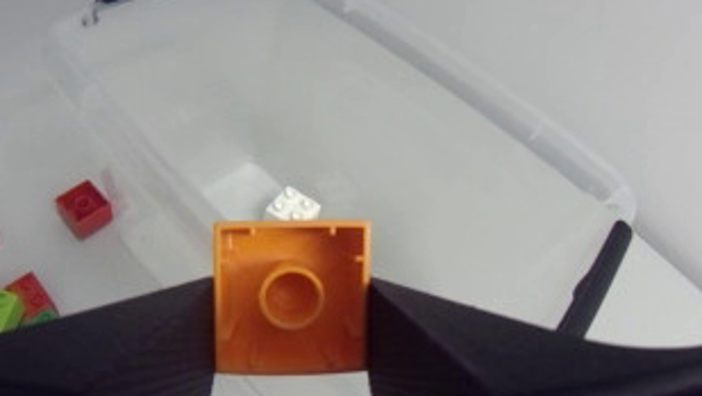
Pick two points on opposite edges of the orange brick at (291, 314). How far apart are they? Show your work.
Physical size ≈ 3.2 cm
Opposite edges: (291, 221), (291, 372)
Apparent size = 372 − 221 = 151 px
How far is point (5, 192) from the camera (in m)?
0.37
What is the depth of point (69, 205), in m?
0.36
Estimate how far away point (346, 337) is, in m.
0.10
